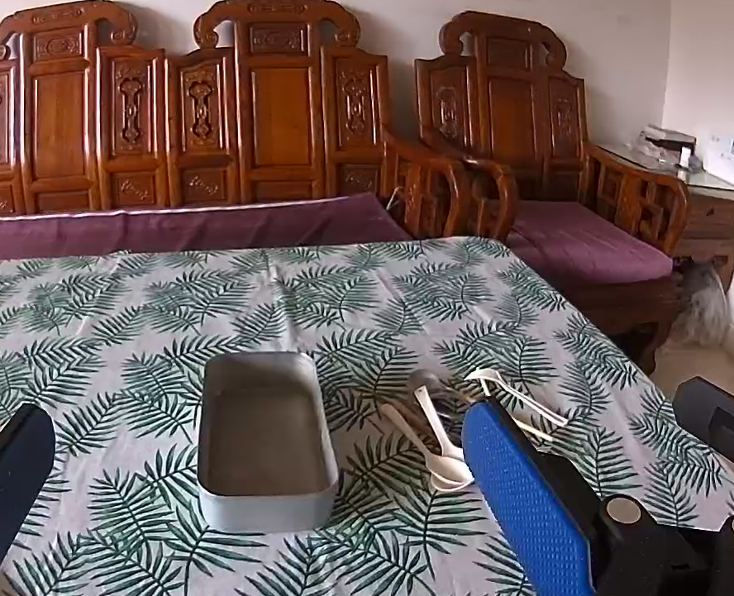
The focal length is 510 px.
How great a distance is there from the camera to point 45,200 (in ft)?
4.425

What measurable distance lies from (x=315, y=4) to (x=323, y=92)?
0.950ft

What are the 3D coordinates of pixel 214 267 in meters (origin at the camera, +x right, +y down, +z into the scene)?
(-0.265, -0.053, 0.858)

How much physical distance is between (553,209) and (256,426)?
1.421 meters

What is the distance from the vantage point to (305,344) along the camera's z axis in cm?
68.8

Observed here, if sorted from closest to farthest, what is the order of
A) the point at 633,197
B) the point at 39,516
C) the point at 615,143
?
1. the point at 39,516
2. the point at 633,197
3. the point at 615,143

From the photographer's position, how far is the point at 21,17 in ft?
3.766

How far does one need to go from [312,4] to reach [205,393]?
1.350 metres

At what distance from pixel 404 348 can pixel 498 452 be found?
593 mm

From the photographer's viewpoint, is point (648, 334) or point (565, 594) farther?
point (648, 334)

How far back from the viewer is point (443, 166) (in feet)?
3.788

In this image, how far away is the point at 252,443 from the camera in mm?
509

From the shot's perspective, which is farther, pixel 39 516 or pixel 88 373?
pixel 88 373

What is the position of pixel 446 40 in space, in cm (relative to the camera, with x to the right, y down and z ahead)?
(30.4, -85.3, 155.3)

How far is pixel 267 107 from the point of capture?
4.810 ft

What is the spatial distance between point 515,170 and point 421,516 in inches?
59.26

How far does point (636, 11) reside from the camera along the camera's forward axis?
169.7cm

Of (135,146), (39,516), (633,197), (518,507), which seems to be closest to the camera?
(518,507)

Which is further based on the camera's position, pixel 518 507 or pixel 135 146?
pixel 135 146

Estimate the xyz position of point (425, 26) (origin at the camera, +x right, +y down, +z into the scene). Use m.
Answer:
(0.235, -0.906, 1.548)

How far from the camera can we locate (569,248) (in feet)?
4.285

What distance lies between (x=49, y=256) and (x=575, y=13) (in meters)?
1.994

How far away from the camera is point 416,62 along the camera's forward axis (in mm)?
1553
